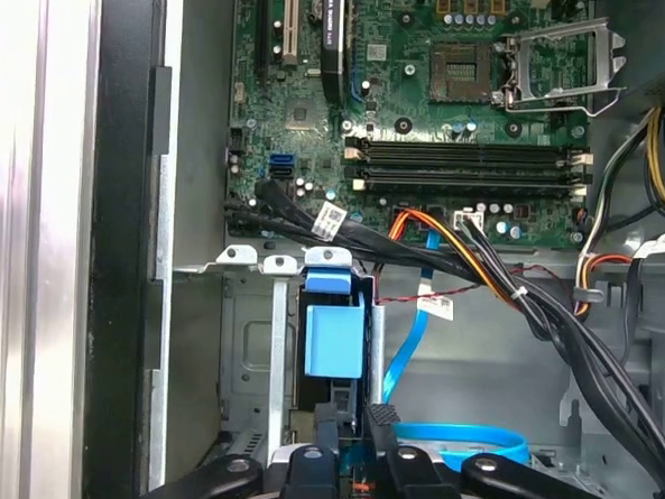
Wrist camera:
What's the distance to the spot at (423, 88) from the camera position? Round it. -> ~31 centimetres
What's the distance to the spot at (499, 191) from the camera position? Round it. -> ~28 centimetres
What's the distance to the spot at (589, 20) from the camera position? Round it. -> ~28 centimetres
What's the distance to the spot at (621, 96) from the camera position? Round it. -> ~28 centimetres
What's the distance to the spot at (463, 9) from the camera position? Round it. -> ~31 centimetres
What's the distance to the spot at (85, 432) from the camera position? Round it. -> ~15 centimetres
